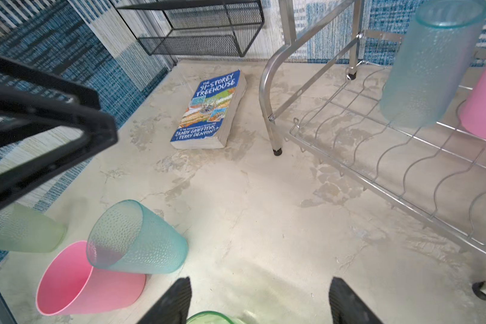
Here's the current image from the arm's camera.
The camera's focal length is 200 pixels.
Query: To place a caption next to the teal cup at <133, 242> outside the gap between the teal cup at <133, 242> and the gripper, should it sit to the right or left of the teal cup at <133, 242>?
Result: left
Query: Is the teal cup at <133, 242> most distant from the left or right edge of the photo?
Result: right
